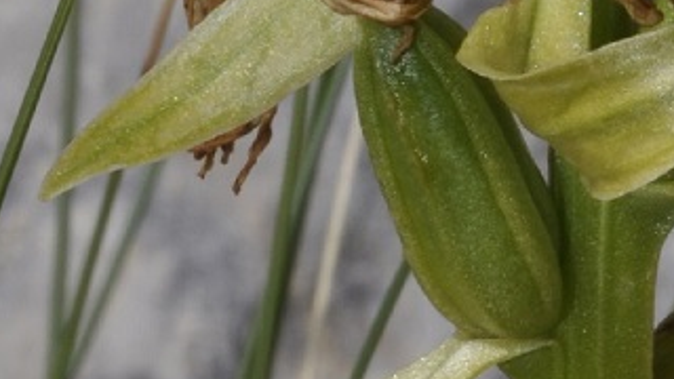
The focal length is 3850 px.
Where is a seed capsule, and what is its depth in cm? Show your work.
Pixel: (458, 182)
Edge pixels: (382, 26), (525, 333)
Apparent size = √((525 - 382)² + (333 - 26)²) = 339 px
Physical size ≈ 1.5 cm
Depth = focal length × physical size / apparent size = 3850 × 1.5 / 339 = 17.0 cm
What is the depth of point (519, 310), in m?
0.176
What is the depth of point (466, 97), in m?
0.174
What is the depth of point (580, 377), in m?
0.178
